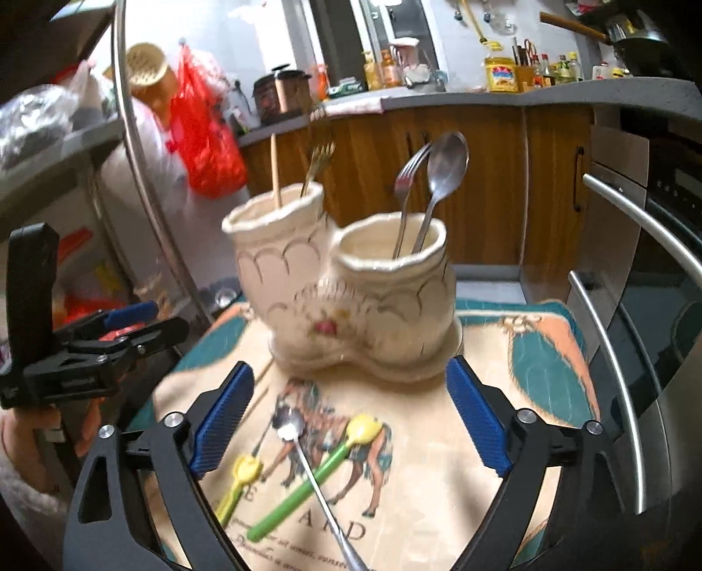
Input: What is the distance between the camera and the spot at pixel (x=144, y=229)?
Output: approximately 656 mm
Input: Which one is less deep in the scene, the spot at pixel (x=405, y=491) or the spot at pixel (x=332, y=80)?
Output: the spot at pixel (x=405, y=491)
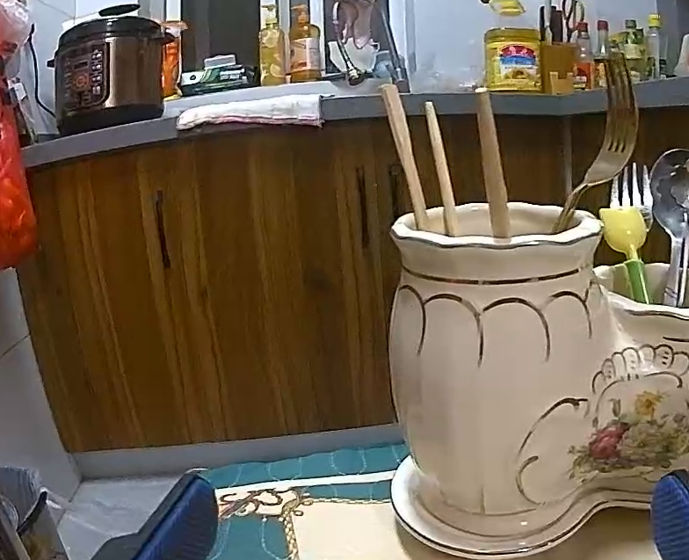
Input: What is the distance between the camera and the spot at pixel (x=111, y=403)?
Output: approximately 1121 mm
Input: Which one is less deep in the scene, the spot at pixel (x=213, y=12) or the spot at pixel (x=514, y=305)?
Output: the spot at pixel (x=514, y=305)
